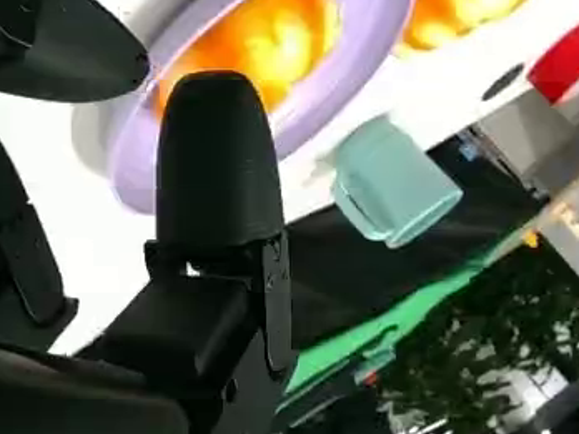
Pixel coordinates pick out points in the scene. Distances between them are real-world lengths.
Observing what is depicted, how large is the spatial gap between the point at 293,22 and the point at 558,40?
55.2cm

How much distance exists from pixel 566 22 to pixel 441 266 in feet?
1.701

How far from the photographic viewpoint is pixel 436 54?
55.0 centimetres

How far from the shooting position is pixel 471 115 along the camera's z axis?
0.792 m

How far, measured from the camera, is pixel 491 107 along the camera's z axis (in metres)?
0.824

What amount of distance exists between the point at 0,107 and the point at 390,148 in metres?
0.379

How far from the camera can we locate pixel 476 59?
2.049 ft

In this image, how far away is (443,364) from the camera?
4.097m

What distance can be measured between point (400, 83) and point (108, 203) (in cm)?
27.8

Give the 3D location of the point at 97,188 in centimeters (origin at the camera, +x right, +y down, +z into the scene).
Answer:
(-11.1, -1.6, 36.8)

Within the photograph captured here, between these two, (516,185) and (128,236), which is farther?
(516,185)

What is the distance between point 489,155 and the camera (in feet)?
4.216

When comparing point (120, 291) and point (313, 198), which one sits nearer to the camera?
point (120, 291)

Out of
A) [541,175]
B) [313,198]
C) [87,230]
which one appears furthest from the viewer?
[541,175]

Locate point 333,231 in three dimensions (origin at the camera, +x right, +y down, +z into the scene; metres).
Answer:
(0.068, 0.025, 1.080)

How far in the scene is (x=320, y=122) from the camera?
1.465 feet

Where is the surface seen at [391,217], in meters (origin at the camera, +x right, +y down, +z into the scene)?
(0.083, 0.001, 0.564)

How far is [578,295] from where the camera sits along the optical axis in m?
3.604

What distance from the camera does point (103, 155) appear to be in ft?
1.125

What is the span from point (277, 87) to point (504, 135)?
1865 millimetres

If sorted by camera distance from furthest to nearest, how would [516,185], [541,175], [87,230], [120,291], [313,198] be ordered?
1. [541,175]
2. [516,185]
3. [313,198]
4. [120,291]
5. [87,230]

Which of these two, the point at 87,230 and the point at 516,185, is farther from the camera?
the point at 516,185

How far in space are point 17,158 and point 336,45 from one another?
7.97 inches
